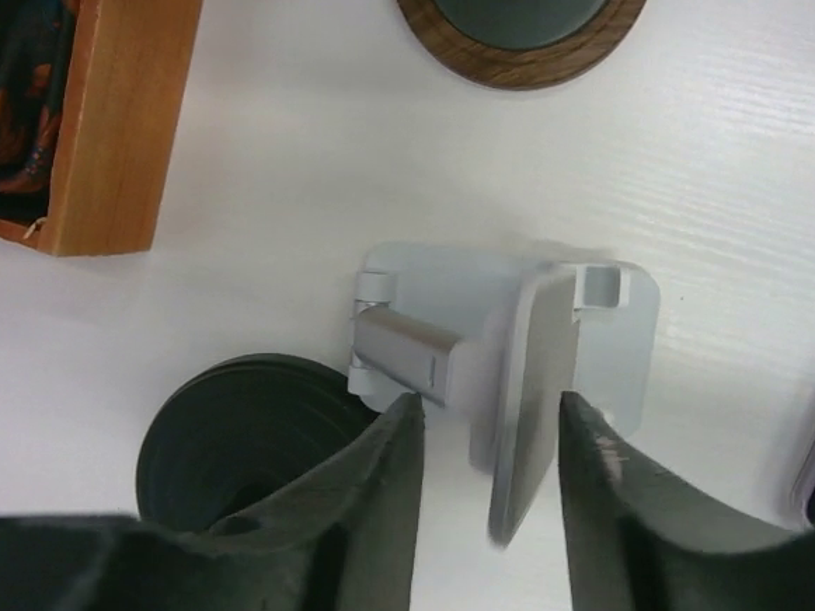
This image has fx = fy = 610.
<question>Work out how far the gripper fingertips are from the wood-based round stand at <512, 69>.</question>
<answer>12.8 cm</answer>
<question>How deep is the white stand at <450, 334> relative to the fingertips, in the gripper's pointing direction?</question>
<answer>3.1 cm</answer>
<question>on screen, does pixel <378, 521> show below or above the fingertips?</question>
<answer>below</answer>
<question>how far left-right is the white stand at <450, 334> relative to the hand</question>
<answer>left: 1.2 cm</answer>
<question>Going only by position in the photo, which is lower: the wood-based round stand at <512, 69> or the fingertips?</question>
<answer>the fingertips</answer>
